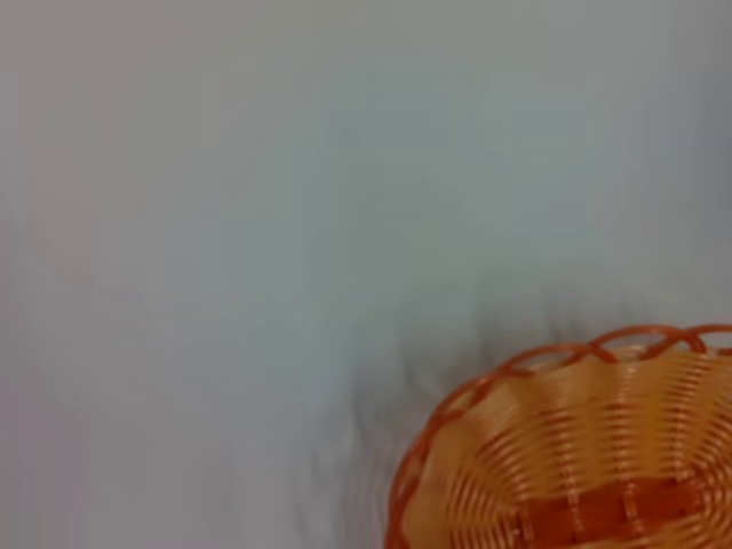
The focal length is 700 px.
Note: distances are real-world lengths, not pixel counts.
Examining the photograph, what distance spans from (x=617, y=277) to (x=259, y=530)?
7.22 inches

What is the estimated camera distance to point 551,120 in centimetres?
31.6

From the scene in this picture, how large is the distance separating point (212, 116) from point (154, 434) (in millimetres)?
132

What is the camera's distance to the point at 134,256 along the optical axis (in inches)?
10.90

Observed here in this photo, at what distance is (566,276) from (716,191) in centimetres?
7.8

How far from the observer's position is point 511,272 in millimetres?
305

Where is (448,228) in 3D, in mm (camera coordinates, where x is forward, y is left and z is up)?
(303, -36, 24)

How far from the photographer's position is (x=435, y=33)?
1.029 ft

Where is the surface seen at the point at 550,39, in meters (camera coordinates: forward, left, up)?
(0.319, -0.084, 0.110)

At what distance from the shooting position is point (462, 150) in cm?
31.0

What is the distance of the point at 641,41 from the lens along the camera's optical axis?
1.050 feet

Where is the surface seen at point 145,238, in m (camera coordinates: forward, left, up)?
(0.279, 0.087, 0.018)

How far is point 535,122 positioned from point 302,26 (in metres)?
0.11

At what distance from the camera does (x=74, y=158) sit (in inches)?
11.11

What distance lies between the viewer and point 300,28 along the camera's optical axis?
0.995 feet

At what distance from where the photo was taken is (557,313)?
0.30m

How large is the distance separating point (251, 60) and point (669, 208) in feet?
0.64

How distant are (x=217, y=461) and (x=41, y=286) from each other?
98mm
